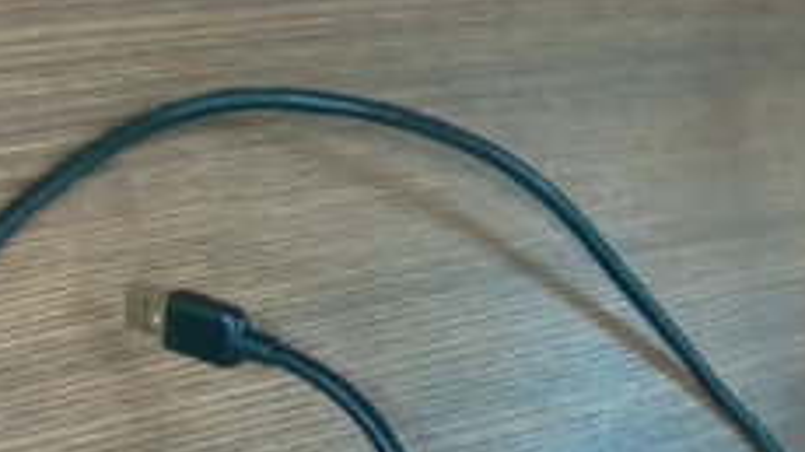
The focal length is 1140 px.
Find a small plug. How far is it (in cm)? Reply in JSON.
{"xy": [204, 327], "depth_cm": 28.7}
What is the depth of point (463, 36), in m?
0.341
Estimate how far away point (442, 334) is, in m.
0.327
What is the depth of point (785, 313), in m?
0.383
